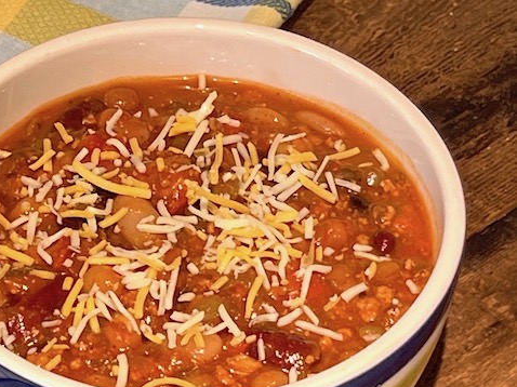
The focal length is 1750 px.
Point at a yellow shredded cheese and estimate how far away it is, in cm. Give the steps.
Location: (109, 184)
Edge pixels: (71, 167), (149, 198)
Span in the image = sqrt((149 - 71)^2 + (198 - 167)^2) = 84 px
Actual span ≈ 2.4 cm
Distance = focal length * actual span / span in the image = 1750 * 2.4 / 84 = 50.0 cm
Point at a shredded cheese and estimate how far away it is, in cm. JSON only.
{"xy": [166, 383], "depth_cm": 45.3}
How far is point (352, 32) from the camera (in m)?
0.645
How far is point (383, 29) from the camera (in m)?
0.648
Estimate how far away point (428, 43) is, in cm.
64.2
